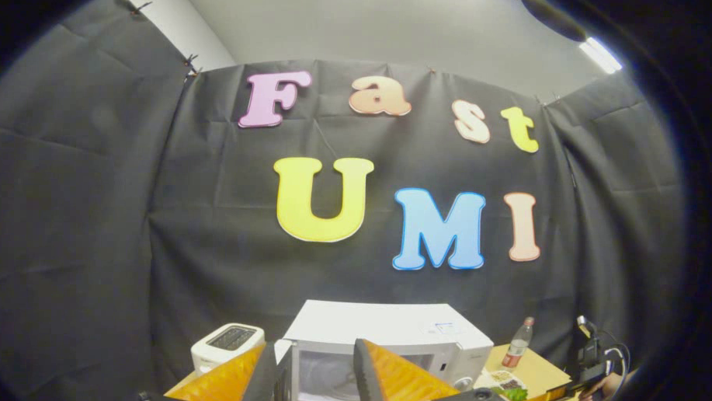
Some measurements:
What's the depth to the surface at (x=237, y=67)? (Unit: centimetres) Leave out the unit. 95.3
What distance is the surface at (x=157, y=219) from the camera at? (Unit: centimetres) Leave out the unit. 70.5
Camera distance of the surface at (x=217, y=183)? (Unit: centimetres) Leave out the unit. 80.5
Checking: how far is the surface at (x=509, y=291) from my camera right now? (Unit: centimetres) Leave out the unit. 82.7
